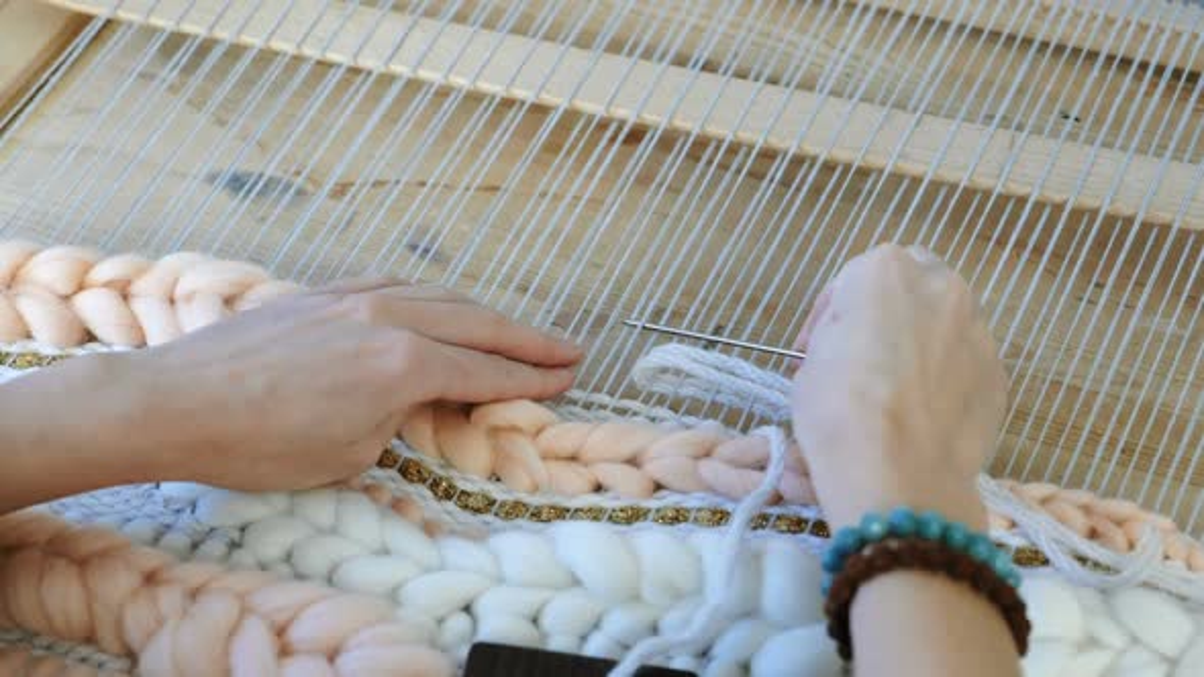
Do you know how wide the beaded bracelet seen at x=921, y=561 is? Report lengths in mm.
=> 65mm
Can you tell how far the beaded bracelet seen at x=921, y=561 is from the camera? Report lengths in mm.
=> 704mm
